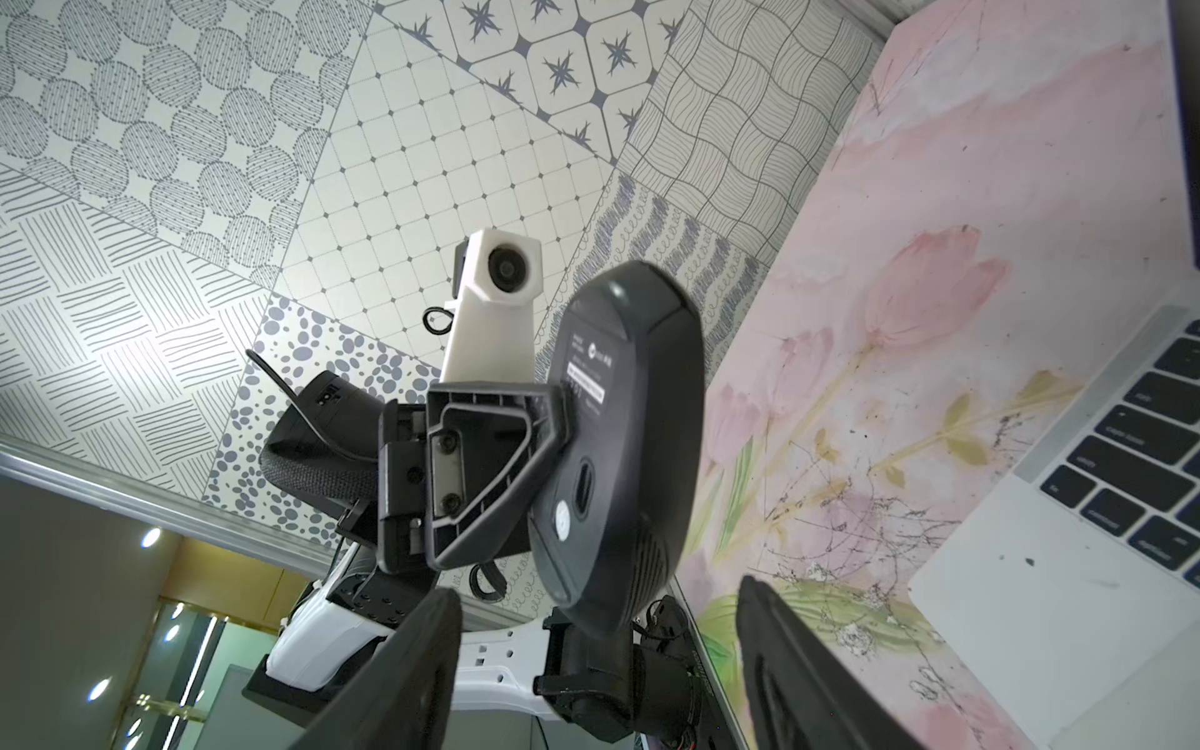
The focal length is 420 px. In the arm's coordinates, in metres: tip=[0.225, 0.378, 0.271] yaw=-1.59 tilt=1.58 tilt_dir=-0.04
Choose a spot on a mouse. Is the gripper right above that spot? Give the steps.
Mouse: pixel (624, 422)
Spot straight below the gripper: below the image
Gap right in the image ~ 0.033 m
Gap up in the image ~ 0.019 m
Image right, in the arm's axes = (cos(yaw), sin(yaw)) = (cos(-1.59), sin(-1.59)) = (-0.019, -1.000)
Image up, in the arm's axes = (-sin(yaw), cos(yaw)) = (1.000, -0.019)
Move = gap right * image right + gap up * image up = 0.033 * (-0.019, -1.000) + 0.019 * (1.000, -0.019) = (0.018, -0.033) m
Goal = tip + move = (0.225, 0.378) + (0.018, -0.033) = (0.243, 0.345) m
Distance to move = sqrt(0.018**2 + (-0.033)**2) = 0.038 m
Lined up (within 0.02 m)? 0.038 >= 0.02, so no
